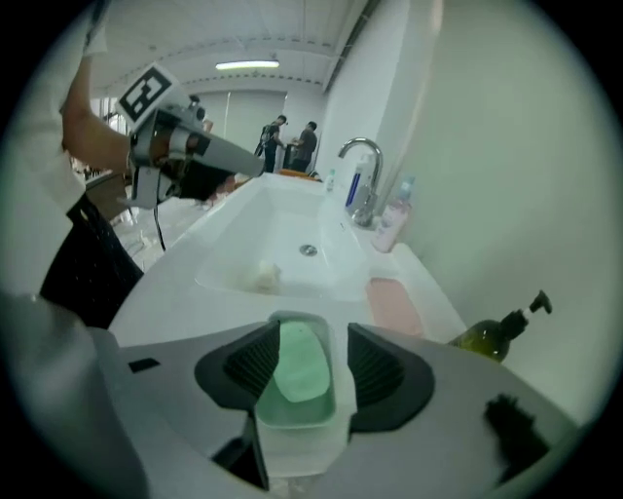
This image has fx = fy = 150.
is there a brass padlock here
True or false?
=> False.
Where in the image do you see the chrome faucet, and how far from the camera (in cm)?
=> (365, 211), 44 cm
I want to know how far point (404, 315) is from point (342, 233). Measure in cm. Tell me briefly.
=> Approximately 32 cm.
